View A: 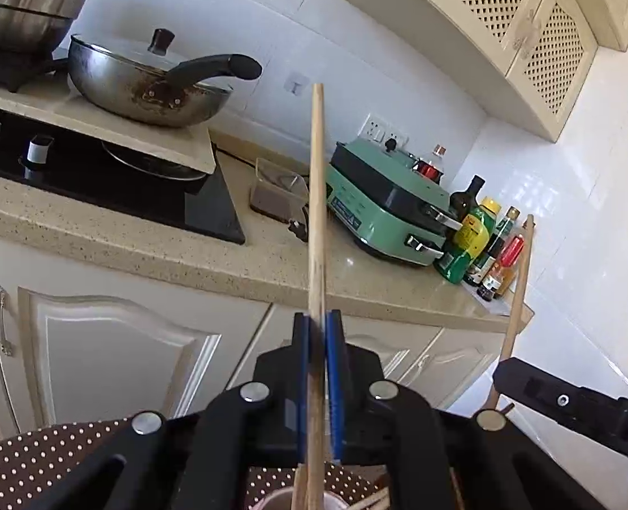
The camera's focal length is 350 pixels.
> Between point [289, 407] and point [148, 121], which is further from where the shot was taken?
Point [148, 121].
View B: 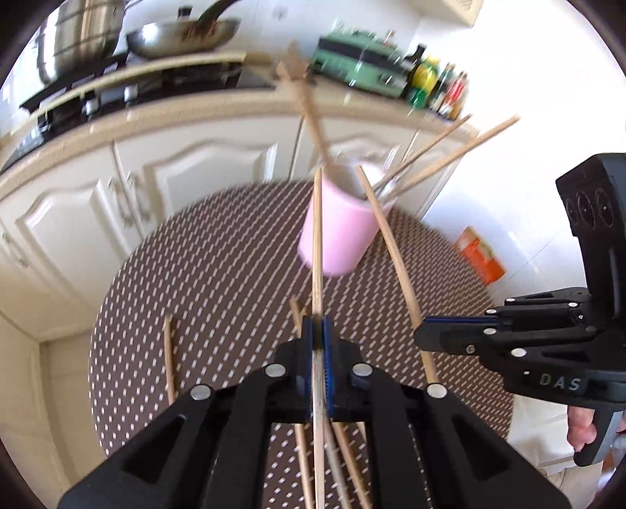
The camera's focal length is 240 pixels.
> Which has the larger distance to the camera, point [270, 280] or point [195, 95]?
Point [195, 95].
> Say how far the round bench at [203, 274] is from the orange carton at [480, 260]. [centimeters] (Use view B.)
Around 109.3 cm.
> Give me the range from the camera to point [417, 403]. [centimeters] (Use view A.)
Around 7.7 cm.
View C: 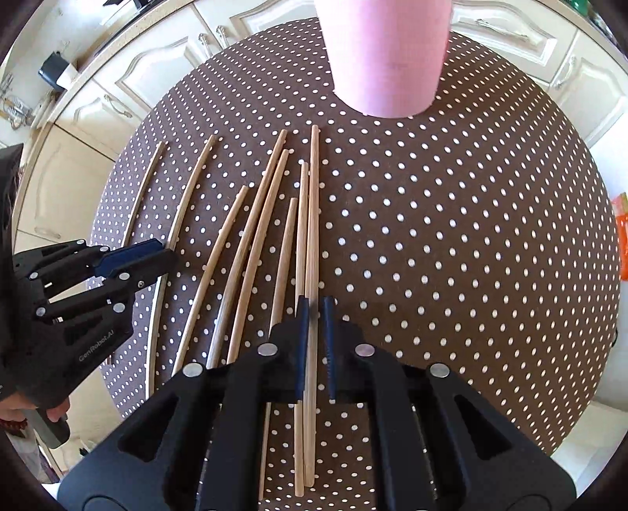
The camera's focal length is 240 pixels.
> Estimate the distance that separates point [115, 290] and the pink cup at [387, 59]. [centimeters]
Around 17.8 cm.
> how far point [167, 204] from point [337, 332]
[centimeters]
Around 15.9 cm.
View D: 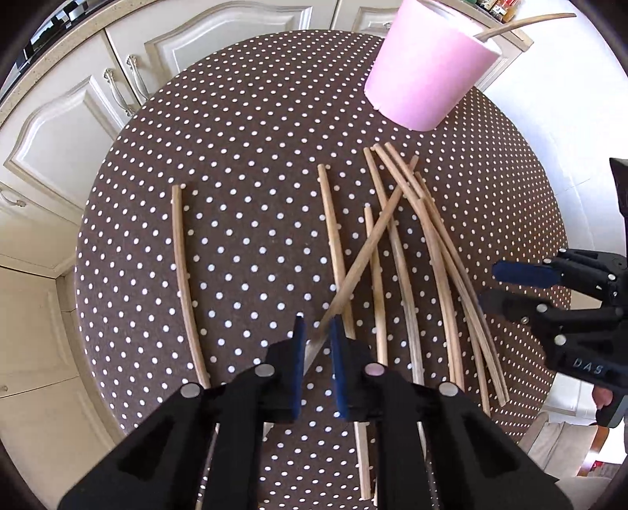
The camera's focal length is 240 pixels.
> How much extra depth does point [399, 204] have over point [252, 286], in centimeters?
Around 2.8 cm.
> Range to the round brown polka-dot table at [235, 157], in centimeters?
Around 15.1 cm.
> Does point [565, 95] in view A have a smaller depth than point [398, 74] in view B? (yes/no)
No.
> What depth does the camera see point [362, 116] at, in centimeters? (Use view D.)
Around 17.5 cm.
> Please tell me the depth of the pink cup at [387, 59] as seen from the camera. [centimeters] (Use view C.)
Around 9.2 cm.
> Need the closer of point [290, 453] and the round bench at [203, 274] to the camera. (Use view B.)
Point [290, 453].
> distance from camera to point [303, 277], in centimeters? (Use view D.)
Around 14.4 cm.
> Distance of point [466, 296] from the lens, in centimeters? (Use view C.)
Around 11.1 cm.
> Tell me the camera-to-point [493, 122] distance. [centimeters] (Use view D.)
Around 21.8 cm.
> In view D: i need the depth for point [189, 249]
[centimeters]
Around 13.5 cm.
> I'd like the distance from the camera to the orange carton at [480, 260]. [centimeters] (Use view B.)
Around 90.7 cm.
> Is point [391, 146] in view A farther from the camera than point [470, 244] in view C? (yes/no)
Yes.
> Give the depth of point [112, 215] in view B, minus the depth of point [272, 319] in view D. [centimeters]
25.6 cm.
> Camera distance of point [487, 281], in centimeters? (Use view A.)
Around 87.8 cm.
